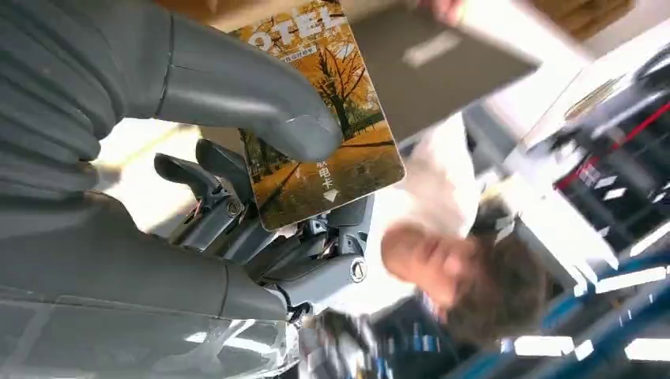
Prompt: In terms of distance to the camera, which is greater: point [186, 142] or point [401, 39]?
Response: point [186, 142]

Prompt: Check whether the distance from the camera to point [453, 37] is below 18 cm. Write 1 for yes and 0 for no.
Response: 0

Prompt: distance camera point [389, 71]
Report lengths in cm.
Response: 40

Prompt: Give the depth of point [129, 198] relative to the camera. Report lengths in cm.
Response: 55

Prompt: What's the depth to point [225, 134], in cm?
Response: 39

Prompt: What's the distance from my viewpoint to point [508, 73], in cm?
Response: 36

Prompt: Could you work out the distance between point [186, 142] and point [453, 37], in cm?
Response: 40

